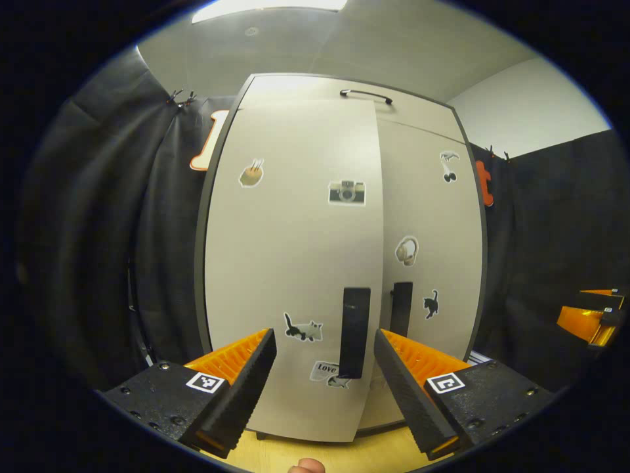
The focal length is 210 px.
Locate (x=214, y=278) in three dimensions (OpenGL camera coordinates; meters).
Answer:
(-0.132, -0.061, -0.247)

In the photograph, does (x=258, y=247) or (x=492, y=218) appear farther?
(x=492, y=218)

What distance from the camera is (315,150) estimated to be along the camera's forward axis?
252mm

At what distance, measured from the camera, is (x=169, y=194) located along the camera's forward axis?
57.7cm

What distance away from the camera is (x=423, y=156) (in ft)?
1.083

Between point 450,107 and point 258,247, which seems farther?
point 450,107

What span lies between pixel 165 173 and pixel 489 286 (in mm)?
1377

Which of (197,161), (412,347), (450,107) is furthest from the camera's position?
(197,161)

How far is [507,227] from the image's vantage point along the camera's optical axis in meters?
0.661

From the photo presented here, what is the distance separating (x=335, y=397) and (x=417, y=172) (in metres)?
0.423

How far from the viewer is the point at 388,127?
1.094 feet

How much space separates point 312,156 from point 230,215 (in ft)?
0.443

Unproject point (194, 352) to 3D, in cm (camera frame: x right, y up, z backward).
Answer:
(-43.6, -46.0, -54.5)

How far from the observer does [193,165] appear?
58.7cm

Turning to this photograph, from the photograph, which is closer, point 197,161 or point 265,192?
point 265,192

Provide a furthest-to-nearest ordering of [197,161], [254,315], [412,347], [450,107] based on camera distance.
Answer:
[197,161] > [450,107] > [254,315] > [412,347]

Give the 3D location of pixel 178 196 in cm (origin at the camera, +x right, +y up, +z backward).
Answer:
(-46.1, 15.4, -58.6)

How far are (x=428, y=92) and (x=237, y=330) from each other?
82.43 inches

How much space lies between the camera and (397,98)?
1.155 ft

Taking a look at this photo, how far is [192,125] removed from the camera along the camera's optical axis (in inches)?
23.78

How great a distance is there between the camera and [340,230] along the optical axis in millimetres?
236

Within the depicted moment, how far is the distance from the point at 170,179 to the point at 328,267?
67.9 centimetres

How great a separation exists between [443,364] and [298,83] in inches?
20.56
